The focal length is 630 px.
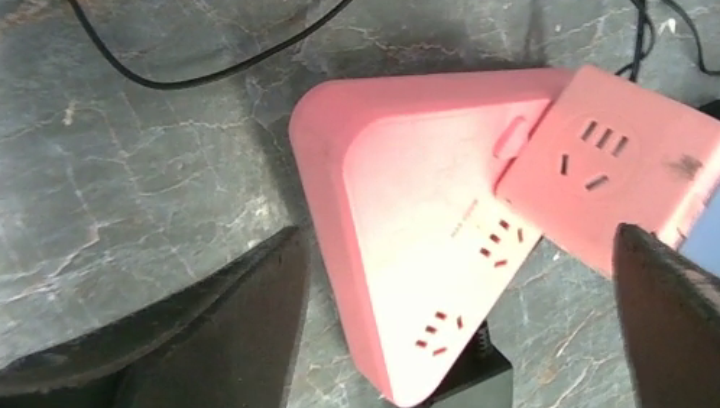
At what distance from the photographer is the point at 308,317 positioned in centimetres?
25.4

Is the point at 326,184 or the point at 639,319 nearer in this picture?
the point at 639,319

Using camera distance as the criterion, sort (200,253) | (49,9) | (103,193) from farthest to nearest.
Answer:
(200,253), (103,193), (49,9)

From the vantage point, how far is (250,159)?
217mm

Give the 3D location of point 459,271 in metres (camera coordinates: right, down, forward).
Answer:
(0.037, 0.025, 0.230)

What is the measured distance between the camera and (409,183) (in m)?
0.192

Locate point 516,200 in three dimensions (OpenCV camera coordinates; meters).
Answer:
(0.054, -0.001, 0.209)

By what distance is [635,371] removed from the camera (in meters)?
0.118

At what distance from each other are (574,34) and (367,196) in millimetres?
135

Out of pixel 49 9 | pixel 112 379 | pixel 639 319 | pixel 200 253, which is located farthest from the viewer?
pixel 200 253

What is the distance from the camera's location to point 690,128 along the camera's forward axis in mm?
179

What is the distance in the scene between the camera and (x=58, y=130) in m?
0.190

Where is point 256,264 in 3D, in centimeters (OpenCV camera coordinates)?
(-1.8, 1.1, 11.9)

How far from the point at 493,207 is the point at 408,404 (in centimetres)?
8.6

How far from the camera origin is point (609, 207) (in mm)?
186

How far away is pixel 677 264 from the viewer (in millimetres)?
107

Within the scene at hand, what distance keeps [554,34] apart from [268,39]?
0.122 meters

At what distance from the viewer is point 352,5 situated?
210 mm

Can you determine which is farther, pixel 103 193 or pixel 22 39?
pixel 103 193

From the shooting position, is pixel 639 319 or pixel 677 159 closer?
pixel 639 319

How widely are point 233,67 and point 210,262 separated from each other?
70mm

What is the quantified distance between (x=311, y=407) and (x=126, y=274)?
3.93 inches

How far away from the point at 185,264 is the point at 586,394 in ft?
0.848
